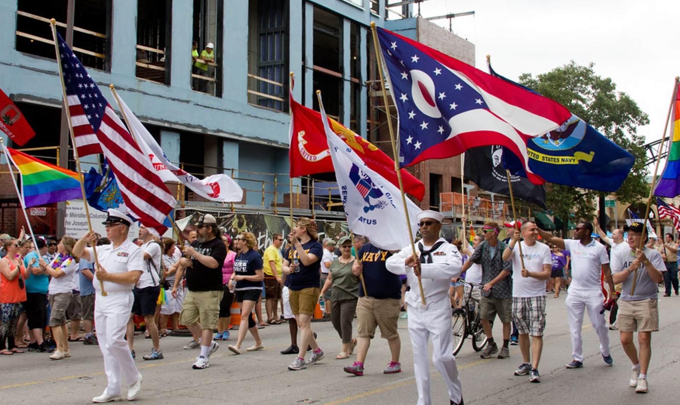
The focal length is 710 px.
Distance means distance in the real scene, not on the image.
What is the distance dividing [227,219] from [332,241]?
5568mm

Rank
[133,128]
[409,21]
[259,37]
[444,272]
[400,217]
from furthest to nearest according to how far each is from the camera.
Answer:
1. [409,21]
2. [259,37]
3. [133,128]
4. [400,217]
5. [444,272]

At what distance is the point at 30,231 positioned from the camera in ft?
33.4

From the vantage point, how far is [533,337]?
8923mm

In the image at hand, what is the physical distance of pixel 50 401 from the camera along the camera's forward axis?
7.61 meters

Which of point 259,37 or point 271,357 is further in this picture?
point 259,37

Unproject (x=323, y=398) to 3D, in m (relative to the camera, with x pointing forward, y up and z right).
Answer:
(7.59, -2.10, -0.17)

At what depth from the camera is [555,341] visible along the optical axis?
12.3m

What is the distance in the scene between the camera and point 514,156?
9.05 m

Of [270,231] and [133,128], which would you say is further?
[270,231]

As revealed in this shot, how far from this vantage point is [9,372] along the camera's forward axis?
9647 millimetres

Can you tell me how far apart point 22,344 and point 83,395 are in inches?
195

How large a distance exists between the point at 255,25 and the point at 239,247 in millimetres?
21475

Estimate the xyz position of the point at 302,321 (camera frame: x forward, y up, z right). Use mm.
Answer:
(9907, -1663, -523)

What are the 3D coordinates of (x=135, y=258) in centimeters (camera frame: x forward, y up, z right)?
(759, -60, -218)

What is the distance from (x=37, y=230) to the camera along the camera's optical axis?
1986 cm

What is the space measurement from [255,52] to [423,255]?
25400 mm

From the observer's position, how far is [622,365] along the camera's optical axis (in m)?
9.72

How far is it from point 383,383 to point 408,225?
2.66 meters

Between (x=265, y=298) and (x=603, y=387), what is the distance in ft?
34.1

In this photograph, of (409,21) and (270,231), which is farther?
(409,21)

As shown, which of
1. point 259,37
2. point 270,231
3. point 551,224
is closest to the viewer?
point 270,231

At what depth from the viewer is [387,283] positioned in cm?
900
